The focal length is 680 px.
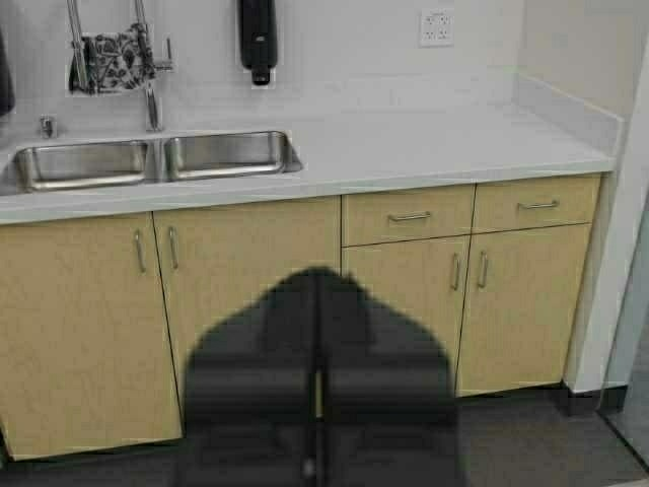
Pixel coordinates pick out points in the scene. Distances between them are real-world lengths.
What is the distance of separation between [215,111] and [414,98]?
0.593 m

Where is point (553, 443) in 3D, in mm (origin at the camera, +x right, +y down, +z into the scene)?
(622, 499, 1851)

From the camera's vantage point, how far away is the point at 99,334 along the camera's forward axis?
1.613 m

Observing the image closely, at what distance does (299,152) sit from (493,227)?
51.6cm

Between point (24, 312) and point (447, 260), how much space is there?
3.323 ft

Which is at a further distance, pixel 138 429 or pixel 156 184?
pixel 138 429

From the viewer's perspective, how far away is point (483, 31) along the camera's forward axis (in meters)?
1.990

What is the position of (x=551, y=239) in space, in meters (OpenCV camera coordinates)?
(0.572, -0.058, 1.718)

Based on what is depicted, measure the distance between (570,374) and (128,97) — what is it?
1.467 metres

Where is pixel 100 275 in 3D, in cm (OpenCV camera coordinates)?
(-51.7, 2.9, 154.1)

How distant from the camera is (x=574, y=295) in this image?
1.816 m

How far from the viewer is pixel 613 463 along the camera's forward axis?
1790 millimetres

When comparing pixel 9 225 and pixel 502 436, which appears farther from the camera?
pixel 502 436

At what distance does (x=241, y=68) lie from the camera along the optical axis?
188.8 centimetres

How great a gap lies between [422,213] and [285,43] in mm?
666

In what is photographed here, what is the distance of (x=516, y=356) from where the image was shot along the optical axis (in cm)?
187.6

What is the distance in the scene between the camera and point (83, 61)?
1619 millimetres

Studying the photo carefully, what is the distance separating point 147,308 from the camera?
160.5 cm

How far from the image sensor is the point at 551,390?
2.003 meters

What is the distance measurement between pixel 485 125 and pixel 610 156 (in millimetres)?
376
